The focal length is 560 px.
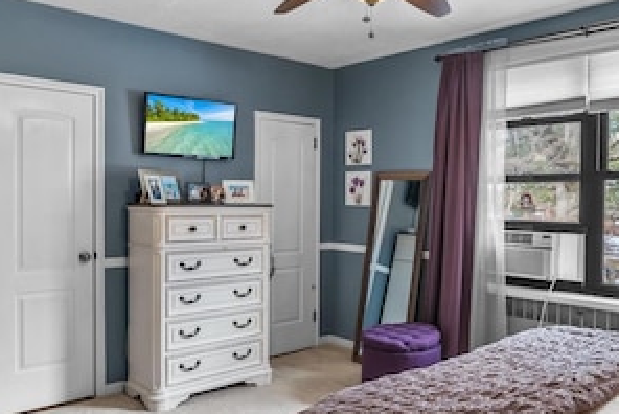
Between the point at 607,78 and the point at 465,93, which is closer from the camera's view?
the point at 607,78

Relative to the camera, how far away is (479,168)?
3745 millimetres

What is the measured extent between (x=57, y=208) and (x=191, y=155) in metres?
0.98

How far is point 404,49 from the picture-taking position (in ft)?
14.3

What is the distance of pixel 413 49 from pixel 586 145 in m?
1.54

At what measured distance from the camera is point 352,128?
192 inches

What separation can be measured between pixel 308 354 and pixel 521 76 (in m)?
2.76

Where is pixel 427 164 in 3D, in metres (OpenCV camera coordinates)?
(0.90, -0.33, 4.24)

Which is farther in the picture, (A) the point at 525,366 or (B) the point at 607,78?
(B) the point at 607,78

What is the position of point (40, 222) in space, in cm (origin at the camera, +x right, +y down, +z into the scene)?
(-164, 9, 352)

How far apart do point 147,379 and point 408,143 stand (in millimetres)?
2526

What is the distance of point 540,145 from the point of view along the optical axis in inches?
145

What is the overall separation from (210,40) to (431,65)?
1.67 metres

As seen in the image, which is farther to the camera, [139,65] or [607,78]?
[139,65]

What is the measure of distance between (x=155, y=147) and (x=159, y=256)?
2.71 ft

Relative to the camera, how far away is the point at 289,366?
441 centimetres

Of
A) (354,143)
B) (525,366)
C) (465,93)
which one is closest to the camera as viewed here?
(525,366)

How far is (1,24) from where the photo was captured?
335cm

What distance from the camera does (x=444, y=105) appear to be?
3978mm

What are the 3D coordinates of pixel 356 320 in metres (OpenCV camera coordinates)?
(0.40, 0.95, 4.73)

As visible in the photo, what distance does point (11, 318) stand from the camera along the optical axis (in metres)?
3.42

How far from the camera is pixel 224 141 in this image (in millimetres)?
4264

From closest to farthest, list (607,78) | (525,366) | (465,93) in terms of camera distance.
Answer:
(525,366)
(607,78)
(465,93)
